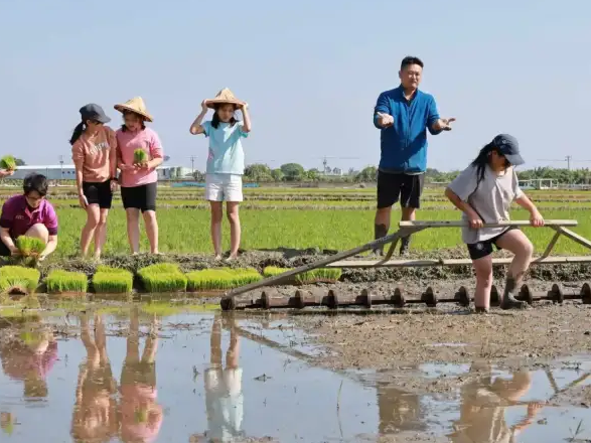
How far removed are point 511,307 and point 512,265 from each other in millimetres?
335

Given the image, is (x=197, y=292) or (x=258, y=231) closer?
(x=197, y=292)

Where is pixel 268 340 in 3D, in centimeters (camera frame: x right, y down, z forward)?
(-17, 76, 643)

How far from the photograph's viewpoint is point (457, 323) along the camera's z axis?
22.9ft

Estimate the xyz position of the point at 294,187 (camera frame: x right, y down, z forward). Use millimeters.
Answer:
(-61, -2096, 62926)

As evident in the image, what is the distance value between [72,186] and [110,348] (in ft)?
153

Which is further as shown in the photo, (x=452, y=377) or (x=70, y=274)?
(x=70, y=274)

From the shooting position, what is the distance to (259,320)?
7.37 metres

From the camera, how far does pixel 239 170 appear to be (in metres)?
10.0

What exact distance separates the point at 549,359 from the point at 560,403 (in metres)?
1.05

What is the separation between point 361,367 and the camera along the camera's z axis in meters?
5.41

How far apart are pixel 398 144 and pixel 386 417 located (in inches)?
240

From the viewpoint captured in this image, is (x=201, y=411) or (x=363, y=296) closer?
(x=201, y=411)

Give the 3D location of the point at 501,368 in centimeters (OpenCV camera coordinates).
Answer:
(110, 79, 536)

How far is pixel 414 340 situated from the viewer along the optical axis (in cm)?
626

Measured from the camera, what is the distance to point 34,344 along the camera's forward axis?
20.1ft

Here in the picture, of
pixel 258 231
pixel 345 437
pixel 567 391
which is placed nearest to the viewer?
pixel 345 437

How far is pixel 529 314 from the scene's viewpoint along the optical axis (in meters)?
7.45

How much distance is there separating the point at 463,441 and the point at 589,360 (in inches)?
76.3

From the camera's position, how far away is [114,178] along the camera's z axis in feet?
33.1

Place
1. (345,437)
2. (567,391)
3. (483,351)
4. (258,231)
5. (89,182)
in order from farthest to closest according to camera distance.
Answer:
(258,231) → (89,182) → (483,351) → (567,391) → (345,437)

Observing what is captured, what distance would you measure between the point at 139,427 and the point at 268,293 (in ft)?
12.7

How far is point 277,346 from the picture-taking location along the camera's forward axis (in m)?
6.18
